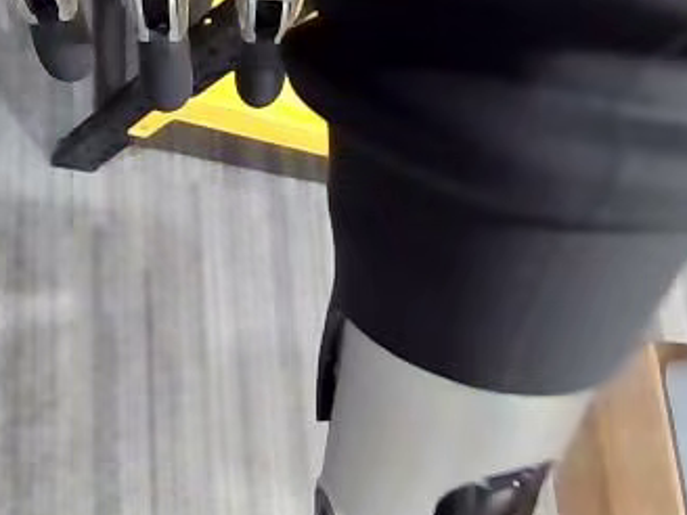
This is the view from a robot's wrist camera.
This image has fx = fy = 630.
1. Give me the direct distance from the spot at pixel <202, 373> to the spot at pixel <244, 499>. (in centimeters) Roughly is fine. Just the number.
14
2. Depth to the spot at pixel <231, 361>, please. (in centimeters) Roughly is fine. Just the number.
74
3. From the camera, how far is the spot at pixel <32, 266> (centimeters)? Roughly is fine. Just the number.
60
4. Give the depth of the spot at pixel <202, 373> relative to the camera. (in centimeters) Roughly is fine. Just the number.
71
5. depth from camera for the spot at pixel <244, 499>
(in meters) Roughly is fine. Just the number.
0.72
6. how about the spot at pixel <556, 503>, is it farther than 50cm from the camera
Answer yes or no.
yes
